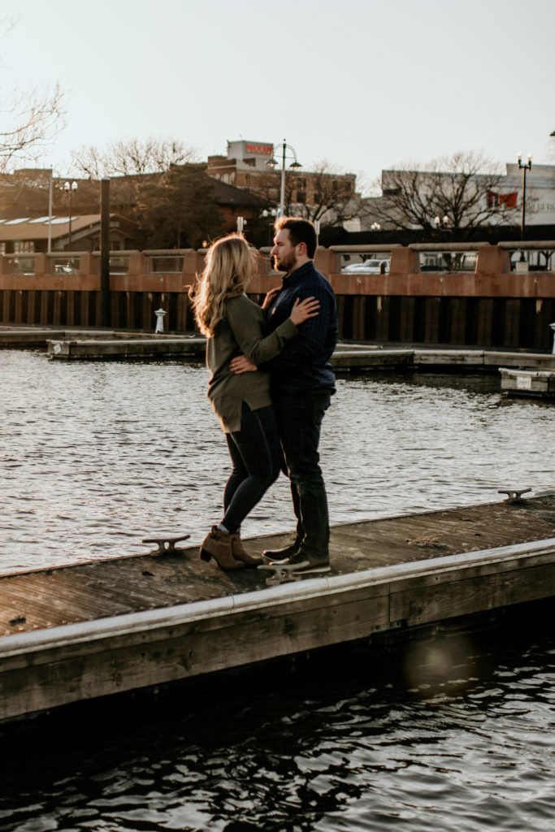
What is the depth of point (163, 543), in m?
6.551
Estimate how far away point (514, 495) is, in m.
8.391
